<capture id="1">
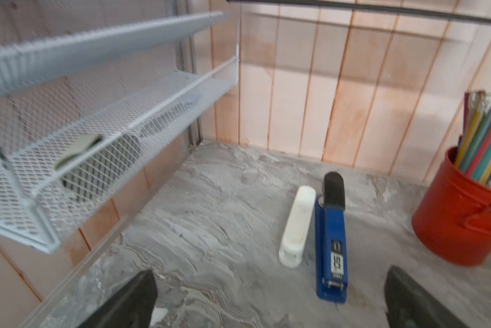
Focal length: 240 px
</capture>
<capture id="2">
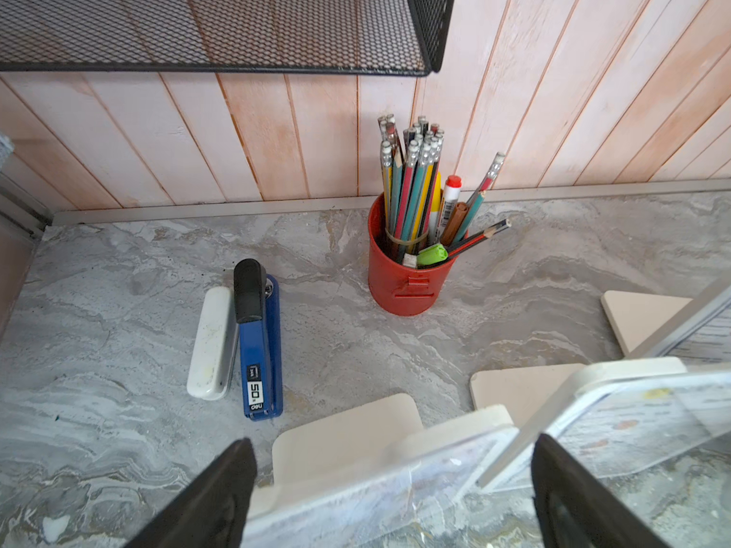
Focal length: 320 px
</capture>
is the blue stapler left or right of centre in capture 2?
left
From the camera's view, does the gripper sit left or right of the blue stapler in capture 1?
left
